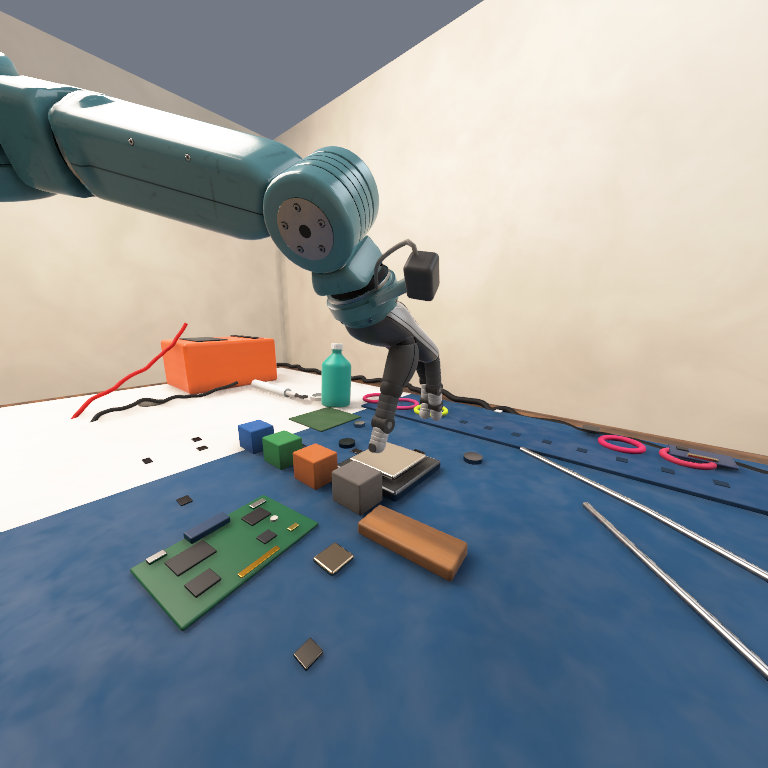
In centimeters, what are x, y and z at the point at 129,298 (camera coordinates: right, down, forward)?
(-158.9, -53.4, 188.6)

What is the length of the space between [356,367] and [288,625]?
6.545 feet

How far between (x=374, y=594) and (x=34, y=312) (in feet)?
7.63

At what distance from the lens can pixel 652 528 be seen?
40.5 cm

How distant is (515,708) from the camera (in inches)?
8.62

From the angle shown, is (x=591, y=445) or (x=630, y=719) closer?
(x=630, y=719)

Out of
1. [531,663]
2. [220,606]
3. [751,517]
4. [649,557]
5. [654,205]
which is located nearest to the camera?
[531,663]

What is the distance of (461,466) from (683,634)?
330 millimetres

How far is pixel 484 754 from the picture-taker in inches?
7.71

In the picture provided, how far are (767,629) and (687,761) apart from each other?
176 mm

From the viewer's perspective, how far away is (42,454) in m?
0.61

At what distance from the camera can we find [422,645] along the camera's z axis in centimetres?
26.0

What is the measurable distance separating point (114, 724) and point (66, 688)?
58 millimetres

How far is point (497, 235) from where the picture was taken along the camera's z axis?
4.800 ft

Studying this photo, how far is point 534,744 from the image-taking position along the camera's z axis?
0.20 meters

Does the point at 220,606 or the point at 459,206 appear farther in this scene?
the point at 459,206

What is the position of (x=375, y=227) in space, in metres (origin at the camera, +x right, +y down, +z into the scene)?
(-0.054, -0.992, 1.915)

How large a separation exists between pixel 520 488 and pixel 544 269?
1.21 m

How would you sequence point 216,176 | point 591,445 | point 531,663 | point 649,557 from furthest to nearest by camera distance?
point 591,445
point 649,557
point 531,663
point 216,176

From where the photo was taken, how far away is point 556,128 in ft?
4.10

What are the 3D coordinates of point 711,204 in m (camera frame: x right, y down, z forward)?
(1.103, -0.605, 1.018)

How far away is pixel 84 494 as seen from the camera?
1.562 feet

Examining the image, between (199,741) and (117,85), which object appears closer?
(199,741)
